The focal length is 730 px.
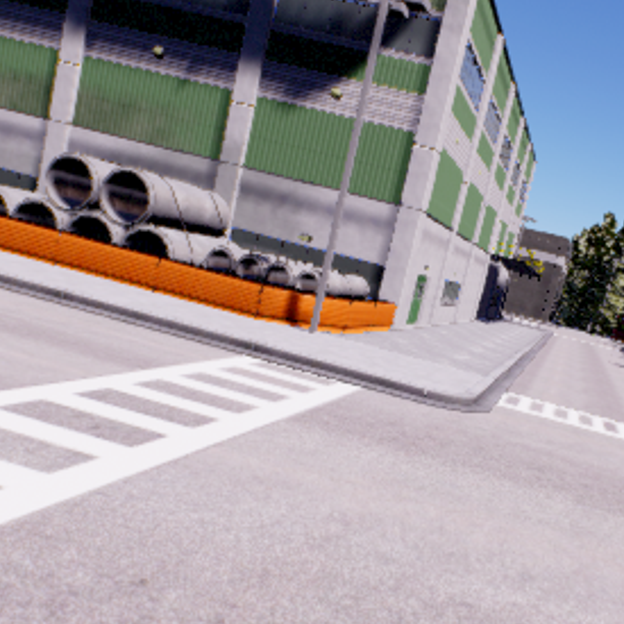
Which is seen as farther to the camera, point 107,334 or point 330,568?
point 107,334

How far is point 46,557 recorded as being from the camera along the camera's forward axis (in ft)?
20.4

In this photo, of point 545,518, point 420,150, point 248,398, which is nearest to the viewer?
point 545,518

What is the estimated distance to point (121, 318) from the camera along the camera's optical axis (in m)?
18.7

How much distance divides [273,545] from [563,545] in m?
3.78

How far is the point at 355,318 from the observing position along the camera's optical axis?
83.5 feet

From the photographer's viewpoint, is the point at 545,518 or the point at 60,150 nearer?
the point at 545,518

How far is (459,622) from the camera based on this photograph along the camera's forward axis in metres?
6.03

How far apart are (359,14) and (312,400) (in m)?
22.1

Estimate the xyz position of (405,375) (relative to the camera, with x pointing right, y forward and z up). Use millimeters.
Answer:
(2369, 17972, -1604)

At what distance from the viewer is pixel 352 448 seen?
11.2m

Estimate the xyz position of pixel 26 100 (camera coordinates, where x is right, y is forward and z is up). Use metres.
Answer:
(-11.85, 36.50, 8.94)

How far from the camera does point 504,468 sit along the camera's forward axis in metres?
11.7

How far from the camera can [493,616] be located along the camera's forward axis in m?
6.25

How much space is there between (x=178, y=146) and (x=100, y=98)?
4038 millimetres

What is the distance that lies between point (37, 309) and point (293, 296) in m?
7.70

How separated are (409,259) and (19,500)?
79.7 feet

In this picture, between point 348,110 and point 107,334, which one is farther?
point 348,110

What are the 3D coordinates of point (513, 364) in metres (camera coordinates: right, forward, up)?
(7.92, 27.44, -2.04)

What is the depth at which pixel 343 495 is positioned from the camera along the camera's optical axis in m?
8.90

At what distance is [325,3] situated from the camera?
31.8m

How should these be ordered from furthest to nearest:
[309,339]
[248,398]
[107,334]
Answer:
[309,339], [107,334], [248,398]

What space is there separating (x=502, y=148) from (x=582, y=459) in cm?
3782
